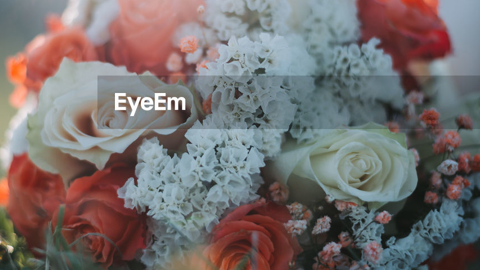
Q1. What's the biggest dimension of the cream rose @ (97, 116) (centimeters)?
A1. 7.8 cm

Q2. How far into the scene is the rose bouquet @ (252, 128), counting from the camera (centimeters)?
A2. 23.7 cm

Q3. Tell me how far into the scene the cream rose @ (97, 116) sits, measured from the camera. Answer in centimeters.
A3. 24.7 cm

